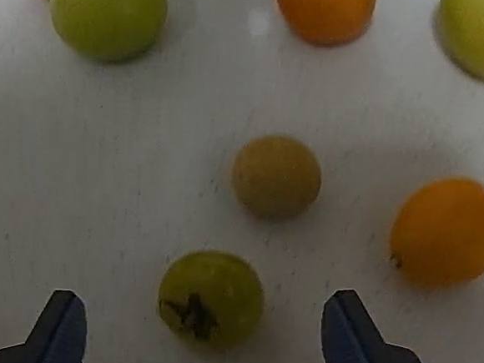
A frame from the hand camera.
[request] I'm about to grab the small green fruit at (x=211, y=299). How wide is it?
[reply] That'd be about 29 millimeters.
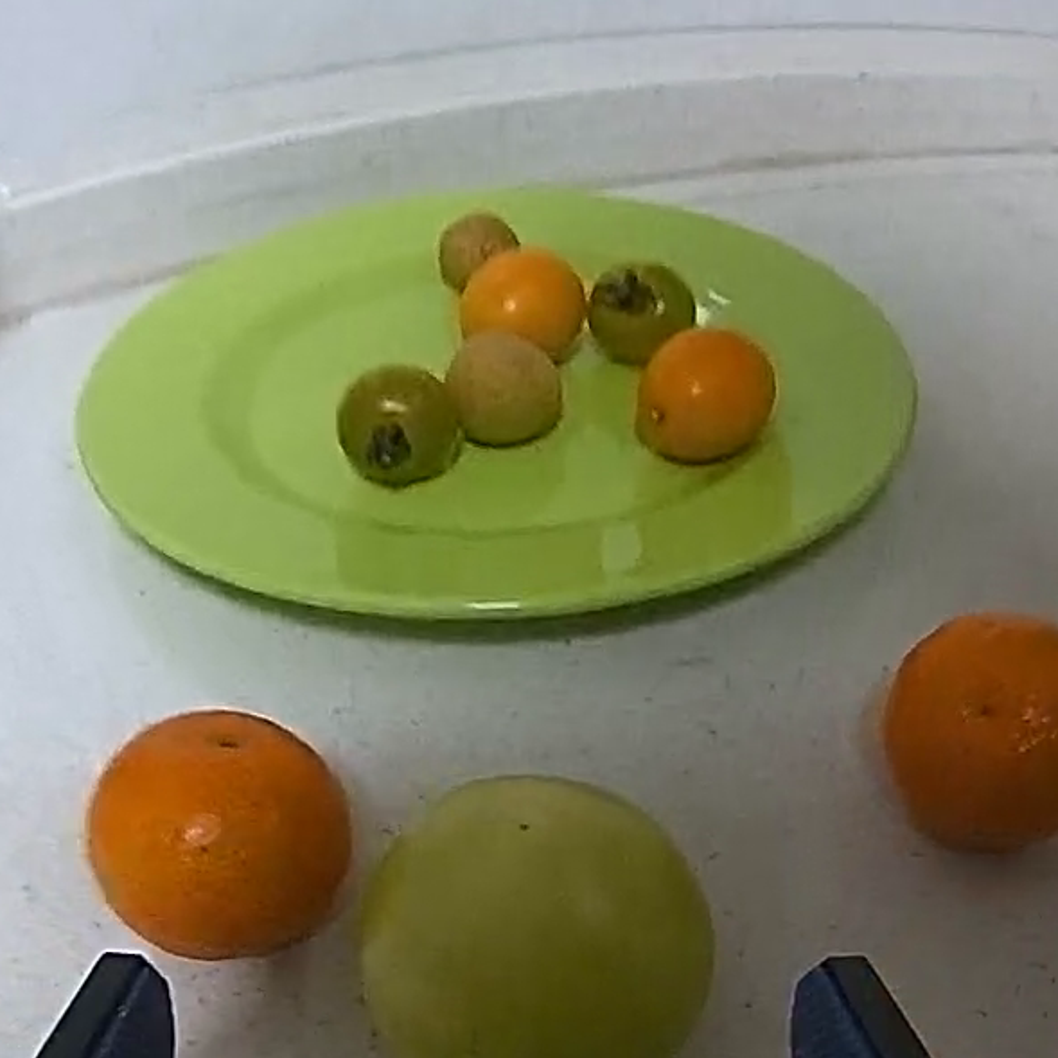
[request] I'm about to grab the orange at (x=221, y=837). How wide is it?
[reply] That'd be about 41 millimeters.
